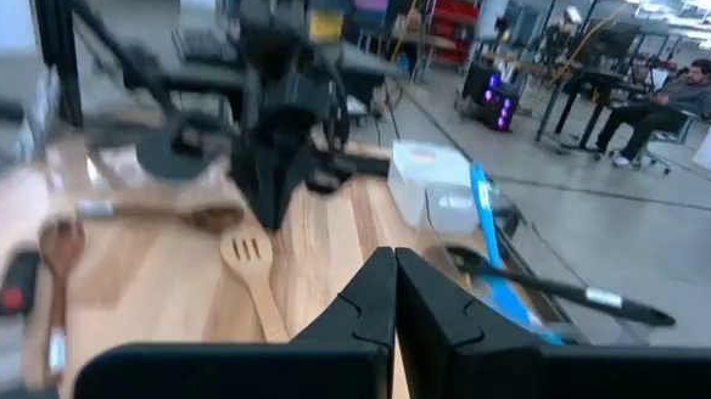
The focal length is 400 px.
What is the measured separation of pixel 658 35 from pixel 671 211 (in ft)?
7.126

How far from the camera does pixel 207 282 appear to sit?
0.440 meters

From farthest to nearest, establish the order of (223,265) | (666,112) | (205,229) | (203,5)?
(203,5)
(666,112)
(205,229)
(223,265)

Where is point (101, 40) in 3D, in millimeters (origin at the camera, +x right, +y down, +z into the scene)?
(-420, -263, 650)

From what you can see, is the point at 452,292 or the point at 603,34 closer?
the point at 452,292

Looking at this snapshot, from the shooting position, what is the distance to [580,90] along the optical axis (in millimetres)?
4663

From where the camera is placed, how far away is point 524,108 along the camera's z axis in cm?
533.3

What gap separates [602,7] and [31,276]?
18.845 feet

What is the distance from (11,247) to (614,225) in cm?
362.4

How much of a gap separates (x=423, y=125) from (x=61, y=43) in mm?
3997

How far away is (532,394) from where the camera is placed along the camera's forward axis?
0.036 metres

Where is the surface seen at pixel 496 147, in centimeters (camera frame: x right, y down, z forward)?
(151.1, -55.7, 425.0)

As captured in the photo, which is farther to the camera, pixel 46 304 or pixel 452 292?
pixel 46 304

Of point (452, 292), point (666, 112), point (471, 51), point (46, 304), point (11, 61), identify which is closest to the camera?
point (452, 292)

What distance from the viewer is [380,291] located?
2.99 inches

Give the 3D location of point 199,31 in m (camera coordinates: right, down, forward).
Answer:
(-0.509, -0.549, 1.280)

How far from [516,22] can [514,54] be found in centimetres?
37.2

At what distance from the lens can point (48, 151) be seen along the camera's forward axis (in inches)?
23.42

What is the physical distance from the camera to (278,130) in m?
0.378

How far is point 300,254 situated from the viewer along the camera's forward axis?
1.707ft

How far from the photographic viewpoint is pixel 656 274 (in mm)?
2557

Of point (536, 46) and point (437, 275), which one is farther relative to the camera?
point (536, 46)

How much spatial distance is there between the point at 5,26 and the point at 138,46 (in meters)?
3.306
